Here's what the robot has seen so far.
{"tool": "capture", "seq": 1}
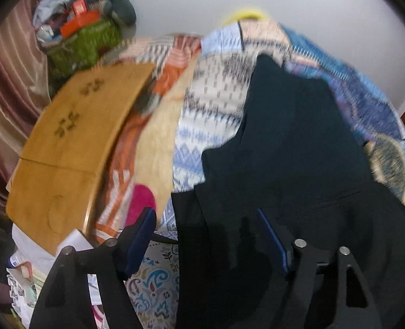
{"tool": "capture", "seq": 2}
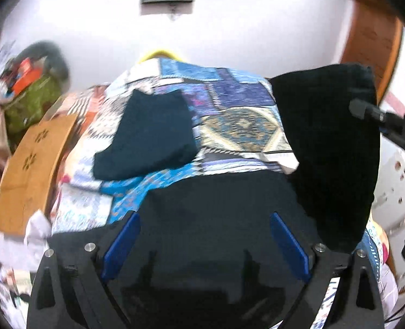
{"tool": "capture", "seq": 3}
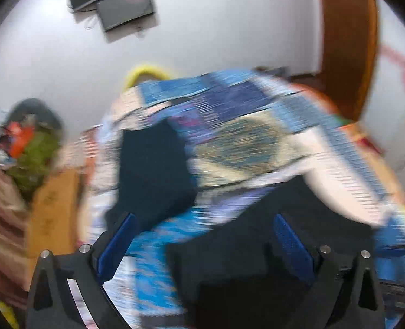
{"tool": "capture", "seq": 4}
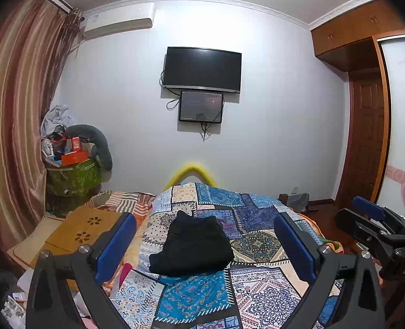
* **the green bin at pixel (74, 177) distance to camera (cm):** 113.4
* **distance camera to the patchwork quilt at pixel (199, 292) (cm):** 36.4
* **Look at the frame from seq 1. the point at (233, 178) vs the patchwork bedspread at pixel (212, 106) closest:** point at (233, 178)
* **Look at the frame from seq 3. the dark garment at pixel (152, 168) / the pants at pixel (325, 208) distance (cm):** 35.9
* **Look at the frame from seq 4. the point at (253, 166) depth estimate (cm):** 177.1
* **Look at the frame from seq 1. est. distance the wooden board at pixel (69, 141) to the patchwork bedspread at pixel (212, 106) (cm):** 29.6
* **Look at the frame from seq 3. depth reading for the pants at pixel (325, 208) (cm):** 19.2
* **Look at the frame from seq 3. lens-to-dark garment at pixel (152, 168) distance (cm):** 38.0
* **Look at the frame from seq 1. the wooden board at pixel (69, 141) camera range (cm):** 26.1
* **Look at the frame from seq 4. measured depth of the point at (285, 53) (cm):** 146.1
